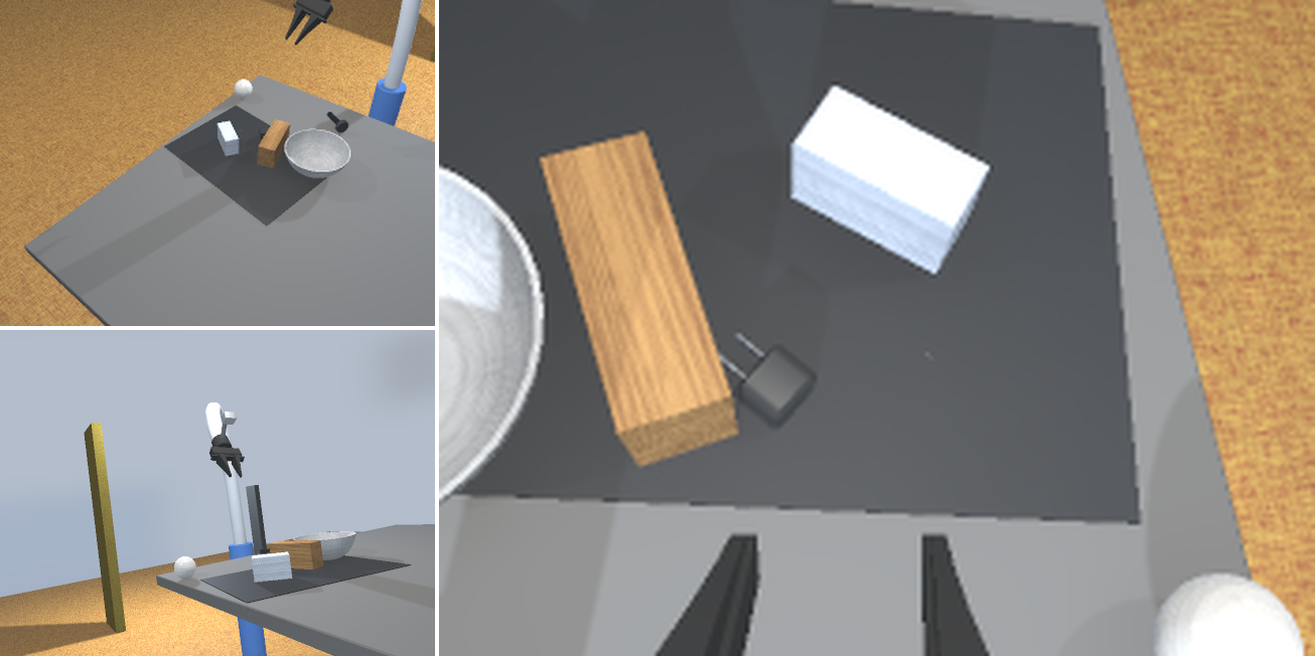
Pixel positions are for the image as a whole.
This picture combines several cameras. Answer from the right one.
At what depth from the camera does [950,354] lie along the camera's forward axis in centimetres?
42.9

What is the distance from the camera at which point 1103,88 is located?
49.3 centimetres

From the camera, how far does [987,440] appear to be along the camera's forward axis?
16.39 inches

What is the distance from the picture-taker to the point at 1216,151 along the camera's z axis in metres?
1.22
